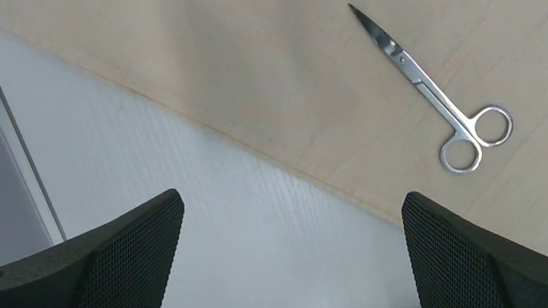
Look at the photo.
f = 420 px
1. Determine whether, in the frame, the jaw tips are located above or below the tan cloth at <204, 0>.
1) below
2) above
1
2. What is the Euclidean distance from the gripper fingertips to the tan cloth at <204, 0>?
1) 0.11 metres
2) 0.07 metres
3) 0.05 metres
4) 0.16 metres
4
